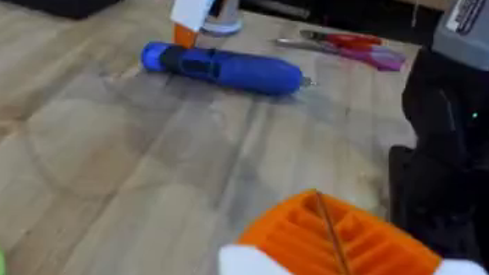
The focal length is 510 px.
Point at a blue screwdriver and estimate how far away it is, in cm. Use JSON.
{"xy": [262, 74], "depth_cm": 62.4}
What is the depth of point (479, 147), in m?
0.42
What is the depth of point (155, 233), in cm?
41.7
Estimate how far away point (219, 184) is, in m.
0.48
